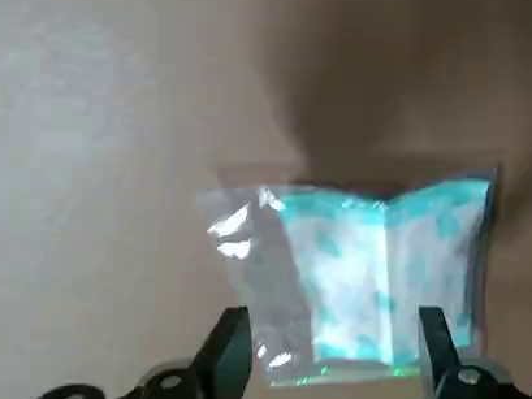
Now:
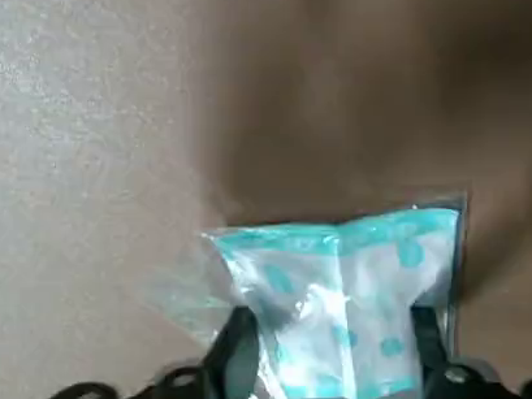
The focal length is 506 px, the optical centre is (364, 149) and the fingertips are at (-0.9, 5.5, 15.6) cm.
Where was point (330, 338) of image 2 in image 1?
[372, 303]
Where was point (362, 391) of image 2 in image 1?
[397, 354]
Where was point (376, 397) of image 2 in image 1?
[411, 359]
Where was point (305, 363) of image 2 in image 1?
[347, 324]
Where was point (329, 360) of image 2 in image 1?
[370, 323]
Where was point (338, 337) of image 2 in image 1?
[379, 302]
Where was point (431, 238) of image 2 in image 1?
[464, 210]
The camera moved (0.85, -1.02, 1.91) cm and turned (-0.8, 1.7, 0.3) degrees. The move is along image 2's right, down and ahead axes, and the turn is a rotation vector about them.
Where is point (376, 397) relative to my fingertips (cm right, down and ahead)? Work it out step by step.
In image 1: (411, 359)
Lens distortion: small
Corrected for the turn = (411, 359) rotated by (0.8, -1.7, -0.3) degrees = (397, 350)
Parallax in y = 350 - 397 = -47 px
Pixels from centre = 350 - 149 = 201 px
Depth = (focal length · move down - pixels from centre · move ahead) / parallax = (506 · (-1.02) - 201 · 1.91) / (-47) = (-516.12 - 383.91) / (-47) = -900.03 / (-47) = 19.1 cm
Right of the camera = (x - centre x) · depth / focal length = (376 - 364) · 19.1 / 506 = 0.5 cm
Down from the camera = (y - centre y) · depth / focal length = (397 - 149) · 19.1 / 506 = 9.4 cm
Offset = (right, down, depth) - fingertips = (0.5, 9.4, 19.1) - (-0.9, 5.5, 15.6) = (1.4, 3.9, 3.5) cm
Between the fingers? no
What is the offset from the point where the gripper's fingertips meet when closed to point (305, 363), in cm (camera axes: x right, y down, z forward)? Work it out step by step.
In image 1: (347, 324)
Lens distortion: small
Corrected for the turn = (347, 324) rotated by (0.8, -1.7, -0.3) degrees = (333, 316)
Parallax in y = 316 - 363 = -47 px
Pixels from centre = 316 - 149 = 167 px
Depth = (focal length · move down - pixels from centre · move ahead) / parallax = (506 · (-1.02) - 167 · 1.91) / (-47) = (-516.12 - 318.97) / (-47) = -835.09 / (-47) = 17.8 cm
Right of the camera = (x - centre x) · depth / focal length = (305 - 364) · 17.8 / 506 = -2.1 cm
Down from the camera = (y - centre y) · depth / focal length = (363 - 149) · 17.8 / 506 = 7.5 cm
Offset = (right, down, depth) - fingertips = (-2.1, 7.5, 17.8) - (-0.9, 5.5, 15.6) = (-1.2, 2.0, 2.2) cm
Between the fingers? no
